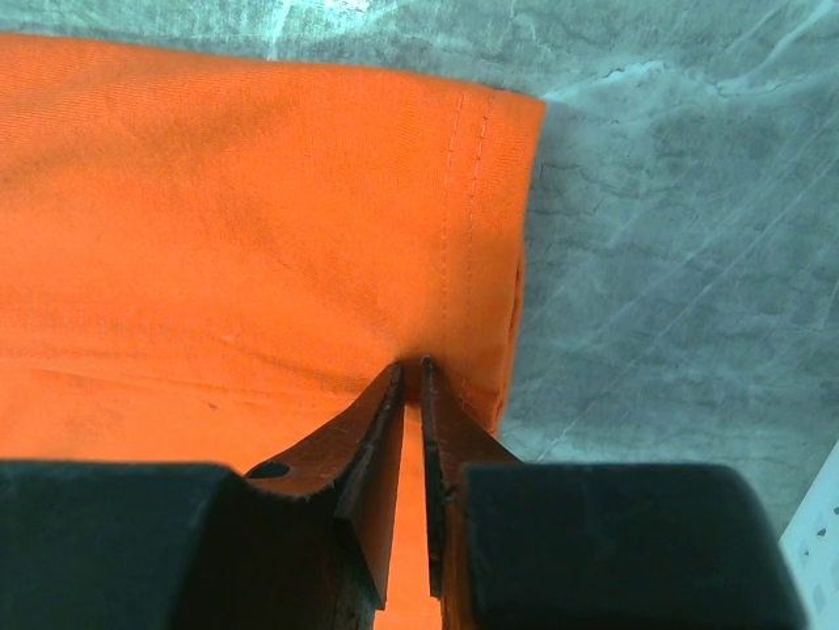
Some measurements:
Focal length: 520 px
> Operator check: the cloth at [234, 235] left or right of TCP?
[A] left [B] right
[A] left
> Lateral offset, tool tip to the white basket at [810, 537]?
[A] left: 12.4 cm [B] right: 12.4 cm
[B] right: 12.4 cm
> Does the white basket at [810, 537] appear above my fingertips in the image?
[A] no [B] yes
[A] no
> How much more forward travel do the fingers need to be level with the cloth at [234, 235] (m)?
0.019 m
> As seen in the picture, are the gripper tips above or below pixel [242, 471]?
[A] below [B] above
[B] above
